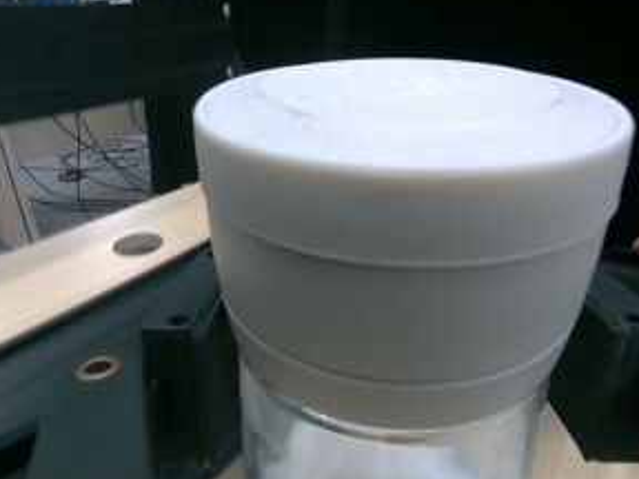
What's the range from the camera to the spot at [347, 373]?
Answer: 5.8cm
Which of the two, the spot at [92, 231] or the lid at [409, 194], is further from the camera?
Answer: The spot at [92, 231]
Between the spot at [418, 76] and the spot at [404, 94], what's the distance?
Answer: 1.1cm
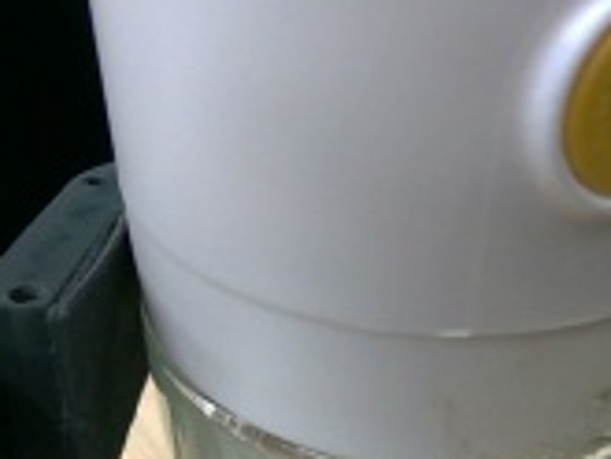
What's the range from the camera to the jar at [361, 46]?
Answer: 5.1cm
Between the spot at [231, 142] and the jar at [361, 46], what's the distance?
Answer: 1.3cm
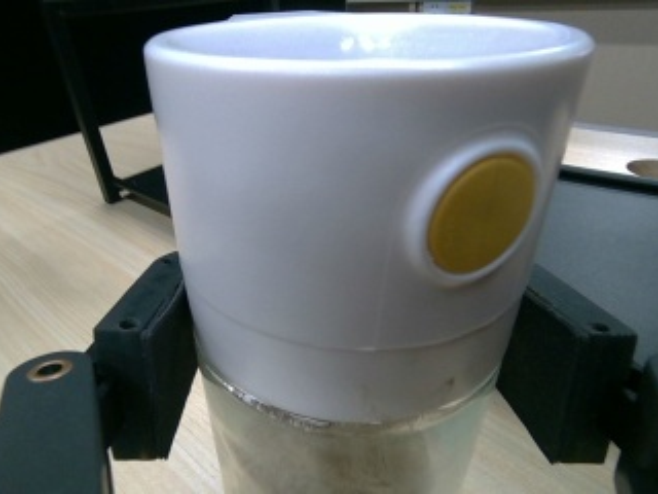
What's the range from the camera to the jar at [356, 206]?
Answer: 5.4cm
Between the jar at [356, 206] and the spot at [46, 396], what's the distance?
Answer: 5.1cm
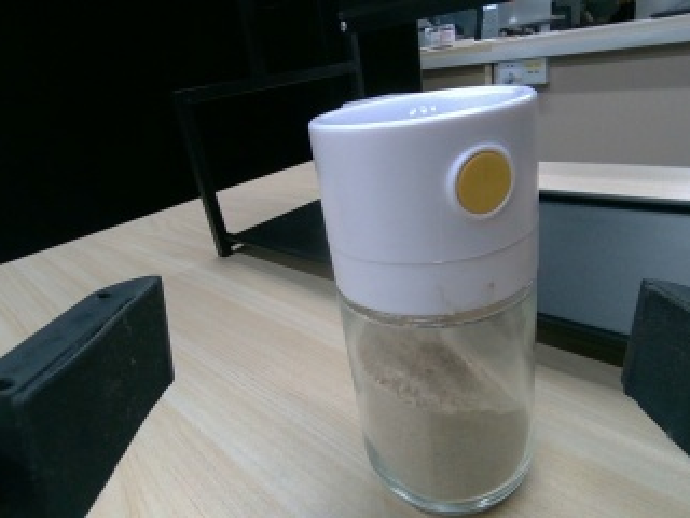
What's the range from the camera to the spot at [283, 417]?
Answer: 22.1cm
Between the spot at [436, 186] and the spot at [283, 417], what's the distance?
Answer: 15.9cm
